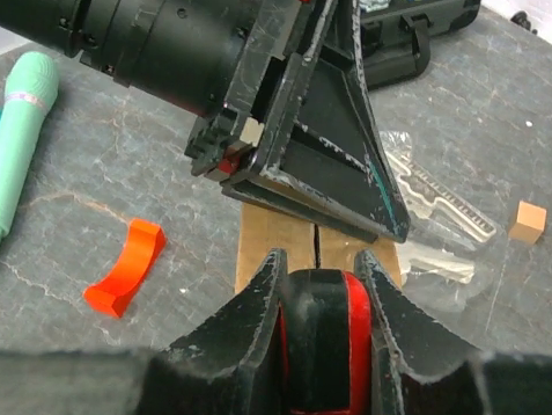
**Given pixel 376,115 and pixel 252,87, return the one farther from the camera.**
Pixel 376,115

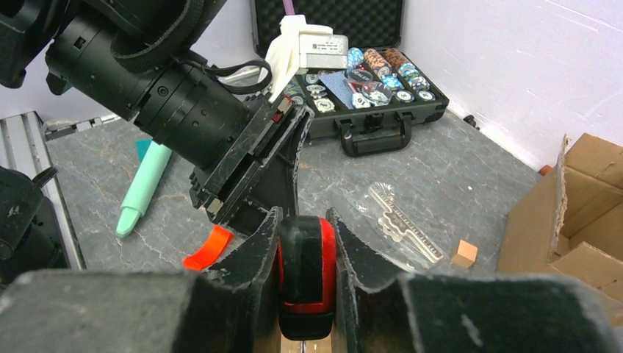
**Given pixel 186,144 and pixel 120,23, return the one farther from the camera.**
Pixel 186,144

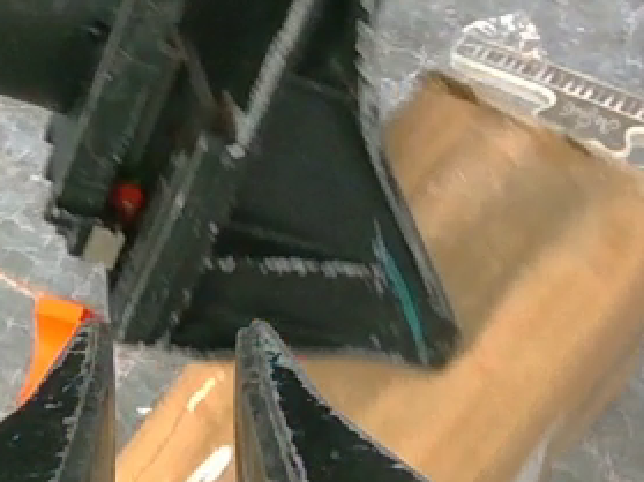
**Given pixel 587,100 and pixel 125,137, return the one farther from the camera.**
Pixel 587,100

